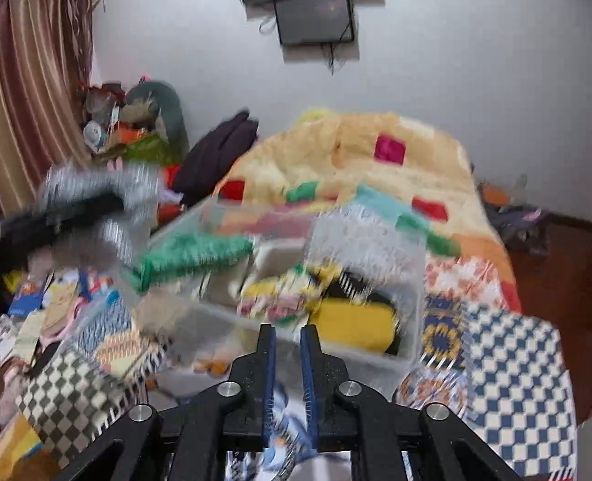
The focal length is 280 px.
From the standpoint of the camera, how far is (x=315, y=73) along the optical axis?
54.06 inches

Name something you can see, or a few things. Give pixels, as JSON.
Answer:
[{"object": "black-and-white braided cord", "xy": [265, 480]}, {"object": "patterned bedspread", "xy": [517, 375]}, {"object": "clear plastic bin", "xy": [403, 356]}]

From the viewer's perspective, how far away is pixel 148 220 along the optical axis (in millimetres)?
132

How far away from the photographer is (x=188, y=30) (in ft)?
4.336

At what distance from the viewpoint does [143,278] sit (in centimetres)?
18.1

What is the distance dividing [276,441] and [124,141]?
170.8 cm

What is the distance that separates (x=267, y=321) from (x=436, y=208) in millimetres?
531

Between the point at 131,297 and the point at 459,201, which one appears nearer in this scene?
the point at 131,297

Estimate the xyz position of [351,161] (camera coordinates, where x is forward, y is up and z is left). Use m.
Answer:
(0.731, 0.213, -0.147)

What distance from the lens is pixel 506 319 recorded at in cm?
23.8

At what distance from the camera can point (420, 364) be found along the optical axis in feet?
0.696

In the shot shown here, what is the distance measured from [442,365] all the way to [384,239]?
7.39 inches

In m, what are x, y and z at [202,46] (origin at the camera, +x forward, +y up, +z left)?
(1.383, 1.215, 0.550)

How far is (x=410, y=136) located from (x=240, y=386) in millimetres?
819

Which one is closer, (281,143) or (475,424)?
(475,424)

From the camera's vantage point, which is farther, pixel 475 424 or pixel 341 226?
pixel 341 226

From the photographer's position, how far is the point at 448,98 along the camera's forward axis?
1237mm

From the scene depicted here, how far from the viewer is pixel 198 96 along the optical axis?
159.6 centimetres
